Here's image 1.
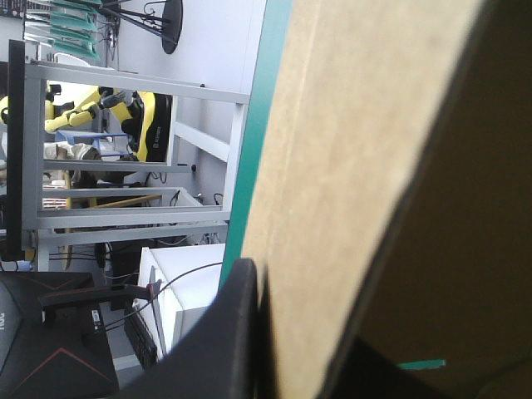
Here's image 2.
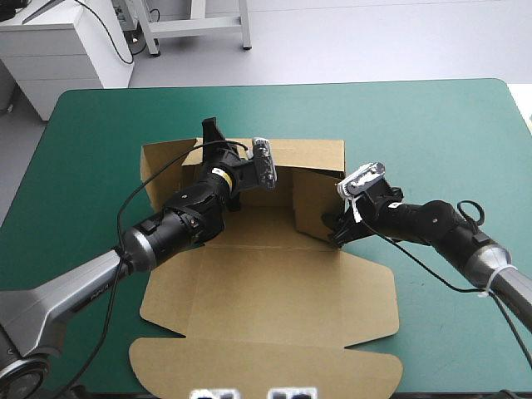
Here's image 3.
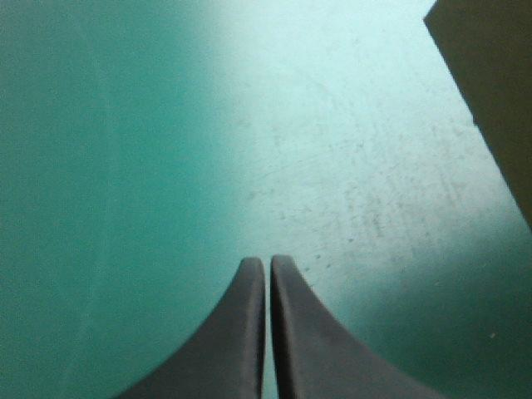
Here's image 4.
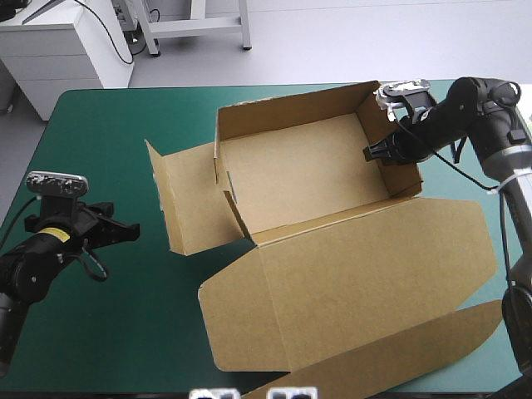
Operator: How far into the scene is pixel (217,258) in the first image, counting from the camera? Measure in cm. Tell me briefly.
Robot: 190 centimetres from the camera.
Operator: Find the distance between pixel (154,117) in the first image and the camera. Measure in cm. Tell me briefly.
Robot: The camera is 348 centimetres from pixel (154,117) in the first image.
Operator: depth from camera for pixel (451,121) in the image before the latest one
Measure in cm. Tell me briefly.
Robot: Looks like 38 centimetres.
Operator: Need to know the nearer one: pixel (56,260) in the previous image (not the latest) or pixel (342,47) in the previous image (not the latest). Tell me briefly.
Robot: Looks like pixel (56,260) in the previous image (not the latest).
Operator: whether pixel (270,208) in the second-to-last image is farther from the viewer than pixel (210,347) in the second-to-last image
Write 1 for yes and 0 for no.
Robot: 1
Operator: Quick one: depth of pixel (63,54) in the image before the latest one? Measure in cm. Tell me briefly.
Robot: Approximately 44 centimetres.
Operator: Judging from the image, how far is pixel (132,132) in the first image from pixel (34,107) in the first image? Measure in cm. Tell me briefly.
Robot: Somewhere around 194 centimetres.
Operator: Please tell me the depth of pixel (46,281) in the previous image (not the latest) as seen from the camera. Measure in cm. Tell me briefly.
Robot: It's roughly 31 centimetres from the lens.
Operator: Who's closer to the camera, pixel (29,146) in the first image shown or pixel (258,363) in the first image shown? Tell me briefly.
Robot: I'd say pixel (258,363) in the first image shown.
